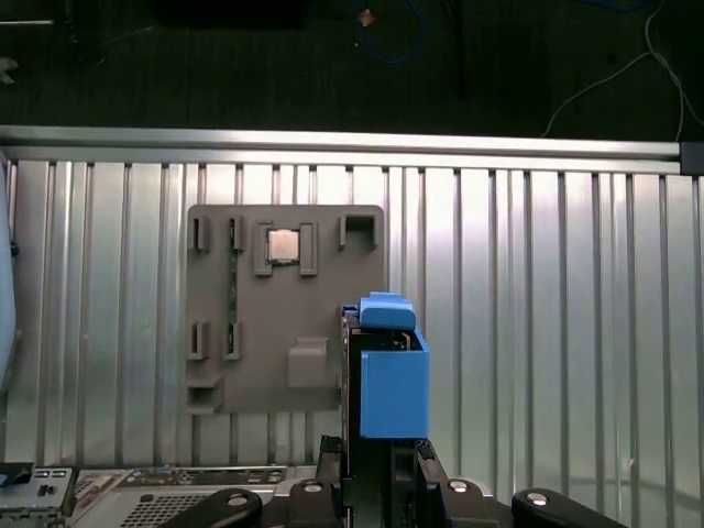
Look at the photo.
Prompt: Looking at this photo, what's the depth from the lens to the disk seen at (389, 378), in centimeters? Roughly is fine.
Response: 13 cm

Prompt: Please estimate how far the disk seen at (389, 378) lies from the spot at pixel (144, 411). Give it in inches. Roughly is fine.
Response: 16 in

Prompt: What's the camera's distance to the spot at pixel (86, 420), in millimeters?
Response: 447 mm

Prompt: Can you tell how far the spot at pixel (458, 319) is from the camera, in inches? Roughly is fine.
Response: 19 in

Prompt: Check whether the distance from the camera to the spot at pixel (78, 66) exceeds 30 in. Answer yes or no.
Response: yes

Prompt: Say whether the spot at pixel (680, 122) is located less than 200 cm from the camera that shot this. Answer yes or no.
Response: yes

